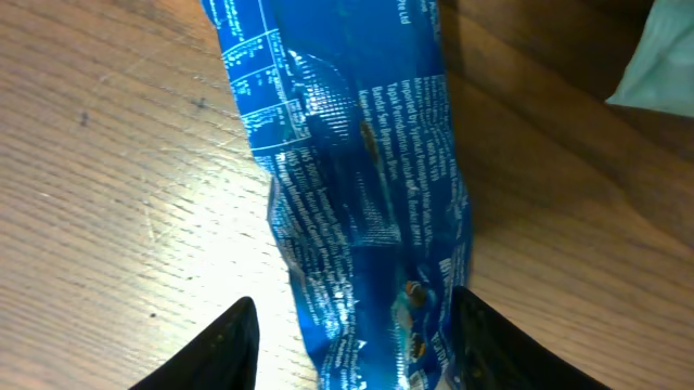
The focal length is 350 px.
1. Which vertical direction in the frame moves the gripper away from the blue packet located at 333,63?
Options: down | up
down
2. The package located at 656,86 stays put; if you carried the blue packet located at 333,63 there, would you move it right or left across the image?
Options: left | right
right
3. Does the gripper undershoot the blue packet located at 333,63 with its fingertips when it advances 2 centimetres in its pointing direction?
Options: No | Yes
No
